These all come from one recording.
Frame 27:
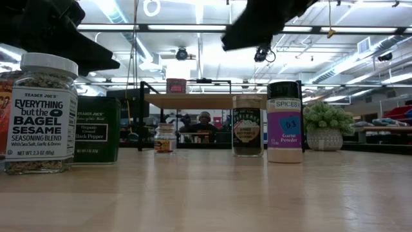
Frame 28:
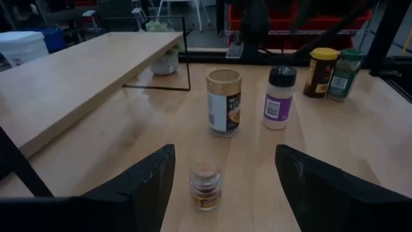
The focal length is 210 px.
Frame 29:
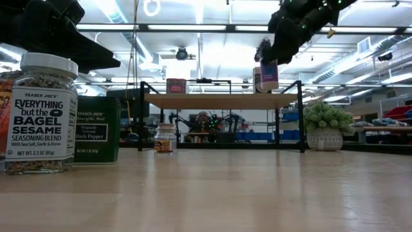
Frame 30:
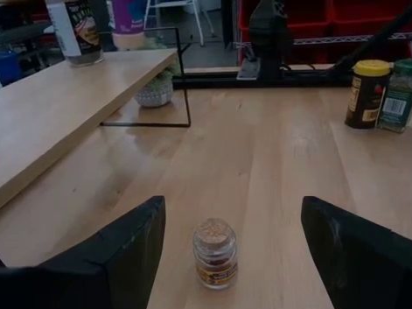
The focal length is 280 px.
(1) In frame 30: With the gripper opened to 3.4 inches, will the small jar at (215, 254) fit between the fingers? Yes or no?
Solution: yes
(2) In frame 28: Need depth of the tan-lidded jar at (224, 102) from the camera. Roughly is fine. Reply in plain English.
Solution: From where the picture was taken, the tan-lidded jar at (224, 102) is about 13 inches away.
